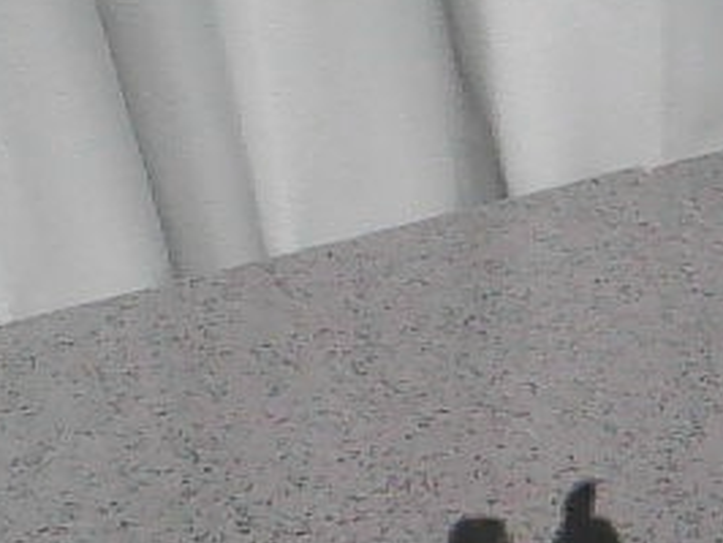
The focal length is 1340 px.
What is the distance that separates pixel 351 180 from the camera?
0.59 meters

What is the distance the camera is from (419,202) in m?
0.61

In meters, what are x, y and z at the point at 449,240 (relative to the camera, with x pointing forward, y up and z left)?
(0.586, 0.014, -0.039)

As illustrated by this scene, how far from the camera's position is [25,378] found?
530mm

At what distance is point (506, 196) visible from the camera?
632mm

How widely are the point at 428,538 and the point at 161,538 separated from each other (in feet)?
0.28

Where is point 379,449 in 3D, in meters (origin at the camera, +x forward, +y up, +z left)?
(0.469, -0.062, -0.006)

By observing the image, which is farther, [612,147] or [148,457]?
[612,147]

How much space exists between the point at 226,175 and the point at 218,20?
75 mm

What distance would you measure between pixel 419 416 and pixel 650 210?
171mm

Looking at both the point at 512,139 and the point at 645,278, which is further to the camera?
the point at 512,139

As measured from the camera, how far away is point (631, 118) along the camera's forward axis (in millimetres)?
608

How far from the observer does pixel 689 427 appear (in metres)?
0.46

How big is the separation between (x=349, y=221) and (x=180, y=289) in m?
0.08

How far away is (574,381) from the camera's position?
488 mm

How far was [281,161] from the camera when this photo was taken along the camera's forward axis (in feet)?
1.87

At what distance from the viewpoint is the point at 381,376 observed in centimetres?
50.5

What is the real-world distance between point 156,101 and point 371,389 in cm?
15.7

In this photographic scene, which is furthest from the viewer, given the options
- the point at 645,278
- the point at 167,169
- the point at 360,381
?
the point at 167,169

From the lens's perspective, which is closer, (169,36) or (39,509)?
(39,509)

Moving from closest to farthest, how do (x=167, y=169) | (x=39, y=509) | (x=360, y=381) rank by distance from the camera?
1. (x=39, y=509)
2. (x=360, y=381)
3. (x=167, y=169)

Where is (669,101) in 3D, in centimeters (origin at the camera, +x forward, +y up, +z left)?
(60.7, 7.9, -14.2)

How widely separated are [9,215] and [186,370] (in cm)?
9.2
